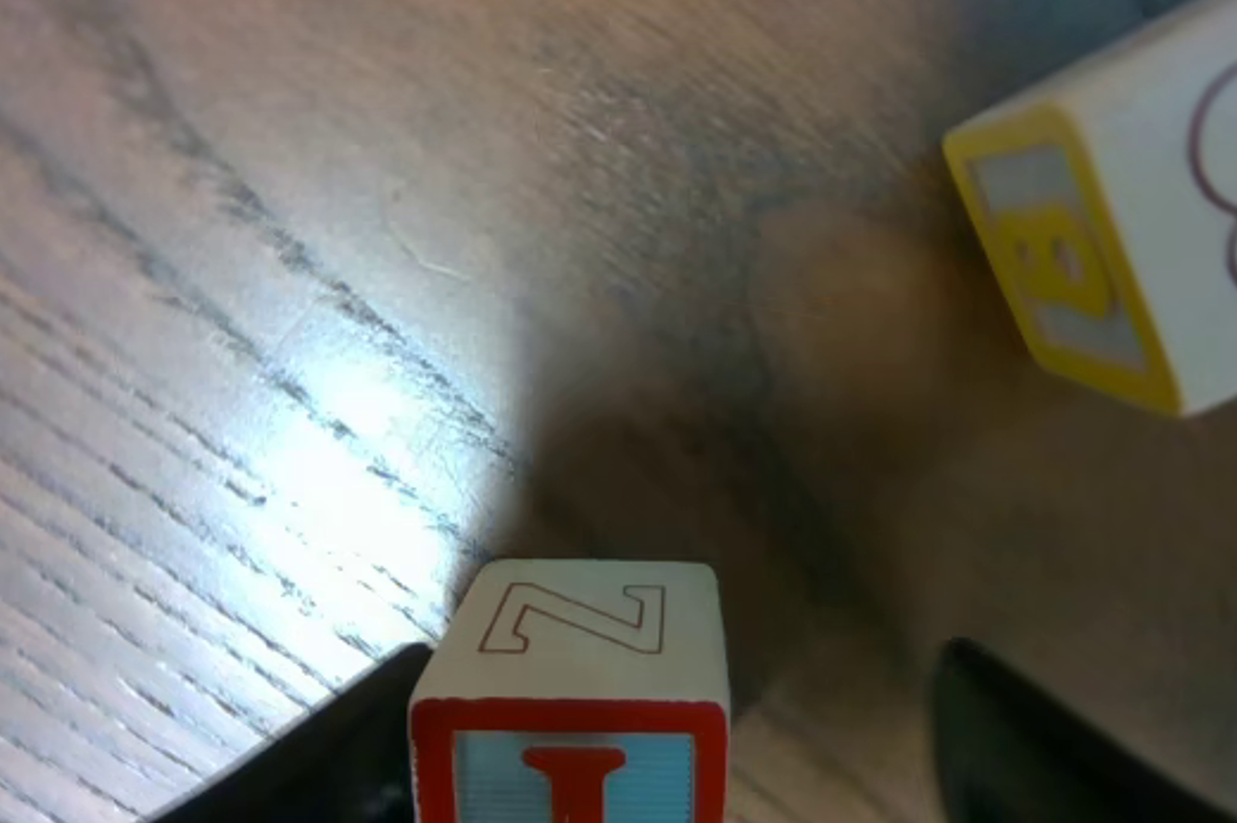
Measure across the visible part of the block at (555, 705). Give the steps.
Real size ~ 2.9 cm
Opposite edges: (412, 705), (729, 705)
Size in the image = 729 - 412 = 317 px
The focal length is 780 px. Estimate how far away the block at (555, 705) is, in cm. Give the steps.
Depth = focal length * real size / size in the image = 780 * 2.9 / 317 = 7.1 cm
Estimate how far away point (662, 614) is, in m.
0.086
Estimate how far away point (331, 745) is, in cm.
6.9
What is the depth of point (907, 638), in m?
0.103
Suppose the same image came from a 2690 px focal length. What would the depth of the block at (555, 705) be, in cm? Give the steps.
Depth = focal length * real size / size in the image = 2690 * 2.9 / 317 = 24.6 cm
